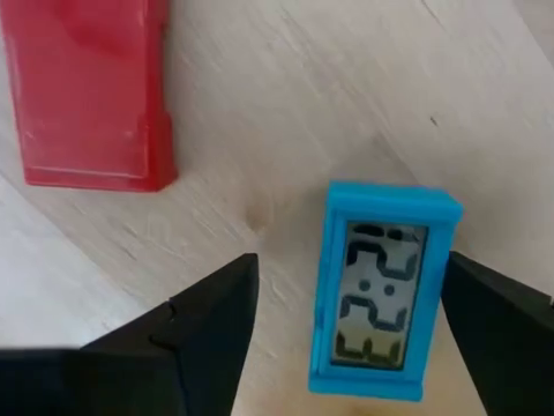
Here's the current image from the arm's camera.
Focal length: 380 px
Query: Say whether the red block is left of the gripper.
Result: yes
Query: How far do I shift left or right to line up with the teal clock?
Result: The left-right offset of the teal clock with respect to the end effector is 0.006m to the right.
